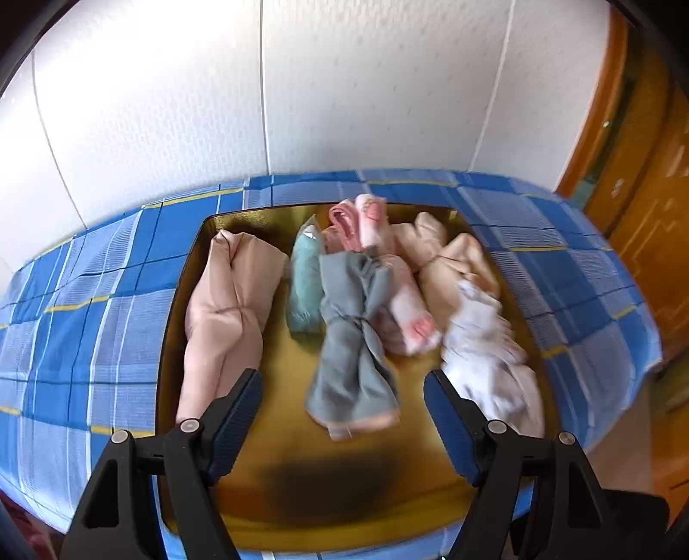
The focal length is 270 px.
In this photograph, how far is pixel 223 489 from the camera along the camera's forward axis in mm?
146

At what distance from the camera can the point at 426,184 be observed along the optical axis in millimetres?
406

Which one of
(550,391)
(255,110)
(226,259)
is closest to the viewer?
(550,391)

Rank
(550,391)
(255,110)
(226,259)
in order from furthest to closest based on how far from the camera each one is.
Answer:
(255,110) > (226,259) > (550,391)

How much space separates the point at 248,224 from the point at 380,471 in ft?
0.851

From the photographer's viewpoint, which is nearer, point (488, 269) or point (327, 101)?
point (488, 269)

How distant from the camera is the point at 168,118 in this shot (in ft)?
0.851

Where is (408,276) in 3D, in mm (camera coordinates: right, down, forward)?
(53, -16, 213)

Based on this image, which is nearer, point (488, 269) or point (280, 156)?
point (488, 269)

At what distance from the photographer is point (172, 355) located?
0.161 metres

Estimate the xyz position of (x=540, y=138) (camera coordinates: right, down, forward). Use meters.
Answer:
(0.465, -0.372, 0.414)

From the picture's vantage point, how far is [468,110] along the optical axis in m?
0.358

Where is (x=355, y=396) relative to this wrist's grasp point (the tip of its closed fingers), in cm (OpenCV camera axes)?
(0.8, 3.2, 3.9)

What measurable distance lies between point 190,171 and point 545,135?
2.482 feet

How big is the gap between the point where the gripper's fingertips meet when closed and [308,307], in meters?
0.082

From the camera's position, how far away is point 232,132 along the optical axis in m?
0.319

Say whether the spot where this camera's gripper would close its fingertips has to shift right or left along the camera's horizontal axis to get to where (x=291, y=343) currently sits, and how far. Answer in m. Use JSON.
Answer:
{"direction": "left", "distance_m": 0.045}

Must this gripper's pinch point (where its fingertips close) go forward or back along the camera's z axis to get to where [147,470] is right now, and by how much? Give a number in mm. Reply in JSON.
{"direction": "back", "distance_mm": 78}

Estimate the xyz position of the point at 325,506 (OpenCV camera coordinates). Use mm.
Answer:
(-13, 151, 147)

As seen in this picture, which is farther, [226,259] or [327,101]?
[327,101]

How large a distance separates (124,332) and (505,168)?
74.0 centimetres

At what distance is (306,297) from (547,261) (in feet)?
1.213

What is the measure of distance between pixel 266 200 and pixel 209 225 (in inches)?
4.50

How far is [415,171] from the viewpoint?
1.420ft

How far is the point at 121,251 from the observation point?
0.893 feet

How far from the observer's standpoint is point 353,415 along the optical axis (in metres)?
0.165

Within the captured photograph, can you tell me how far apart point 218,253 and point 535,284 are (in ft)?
1.231
